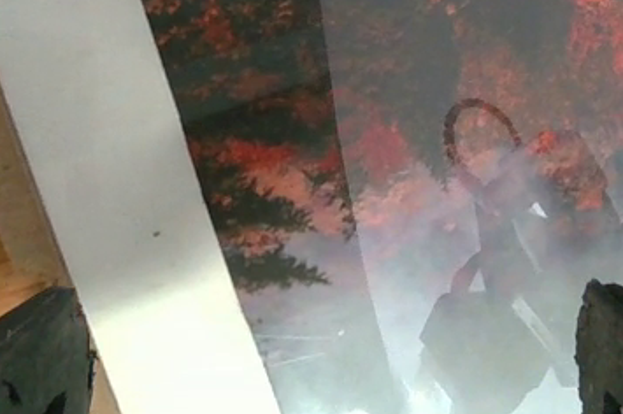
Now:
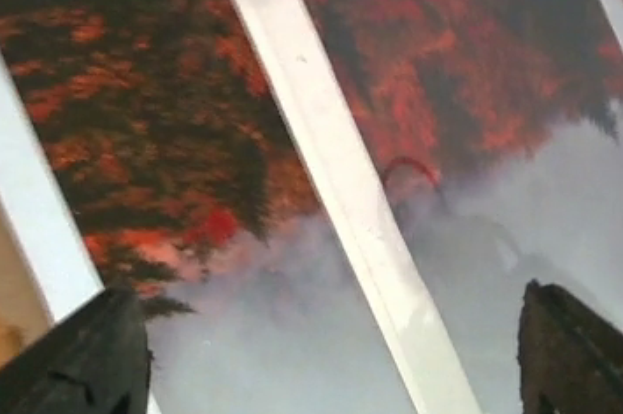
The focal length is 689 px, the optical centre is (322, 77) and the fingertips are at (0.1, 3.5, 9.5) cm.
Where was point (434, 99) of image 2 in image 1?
out of view
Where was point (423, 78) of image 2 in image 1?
out of view
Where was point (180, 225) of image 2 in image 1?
[319, 141]
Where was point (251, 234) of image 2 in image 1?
[425, 167]
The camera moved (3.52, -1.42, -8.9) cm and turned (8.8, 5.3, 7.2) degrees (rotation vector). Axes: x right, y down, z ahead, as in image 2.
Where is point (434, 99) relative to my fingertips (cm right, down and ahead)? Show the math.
In image 1: out of view, so can't triangulate
Estimated depth ≈ 27.7 cm
Right of the camera = (x - centre x) × depth / focal length = (434 - 322) × 27.7 / 689 = 4.5 cm
Down from the camera = (y - centre y) × depth / focal length = (99 - 77) × 27.7 / 689 = 0.9 cm
Offset = (right, down, depth) - fingertips = (4.5, 0.9, 27.7) - (0.1, 3.5, 9.5) = (4.4, -2.6, 18.2) cm
Between the fingers? no
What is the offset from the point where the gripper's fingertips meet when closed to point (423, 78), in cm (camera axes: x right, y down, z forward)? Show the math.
In image 1: out of view, so can't triangulate
Estimated depth ≈ 27.7 cm
Right of the camera = (x - centre x) × depth / focal length = (423 - 322) × 27.7 / 689 = 4.1 cm
Down from the camera = (y - centre y) × depth / focal length = (78 - 77) × 27.7 / 689 = 0.0 cm
Offset = (right, down, depth) - fingertips = (4.1, 0.0, 27.7) - (0.1, 3.5, 9.5) = (4.0, -3.5, 18.2) cm
Between the fingers? no
